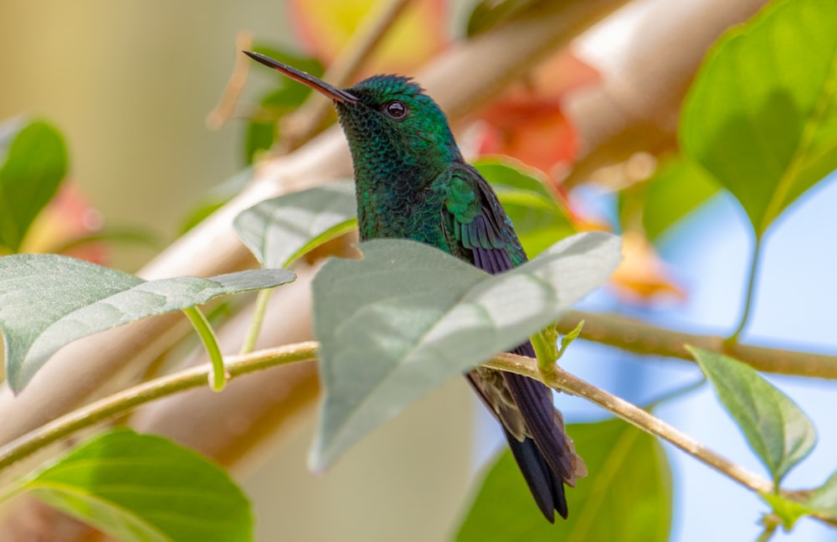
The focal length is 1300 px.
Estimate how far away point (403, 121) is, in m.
0.26
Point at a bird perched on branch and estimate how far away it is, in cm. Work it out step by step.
Location: (455, 225)
Edge pixels: (365, 81), (566, 517)
Span in the image = sqrt((566 - 365)**2 + (517 - 81)**2) = 480 px
Real span ~ 8.6 cm
Depth = focal length * real span / span in the image = 1300 * 8.6 / 480 = 23.3 cm
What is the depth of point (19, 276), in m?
0.15
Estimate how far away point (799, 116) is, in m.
0.21
